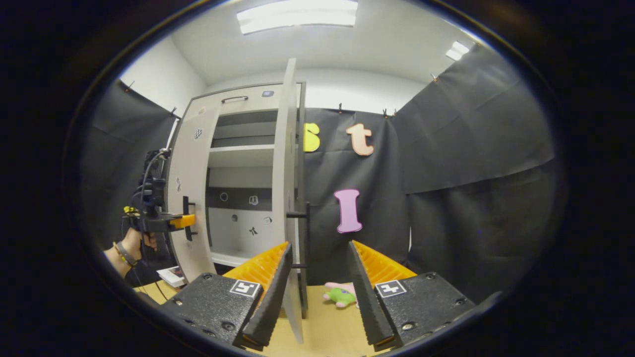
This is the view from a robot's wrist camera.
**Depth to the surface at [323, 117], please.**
1.163 meters

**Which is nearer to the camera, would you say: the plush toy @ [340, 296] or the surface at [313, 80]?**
the plush toy @ [340, 296]

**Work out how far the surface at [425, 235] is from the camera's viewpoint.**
0.812 meters

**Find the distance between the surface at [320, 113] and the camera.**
1.175 meters

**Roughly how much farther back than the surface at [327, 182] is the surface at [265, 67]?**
0.432 meters

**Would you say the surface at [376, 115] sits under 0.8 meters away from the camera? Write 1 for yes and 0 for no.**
0

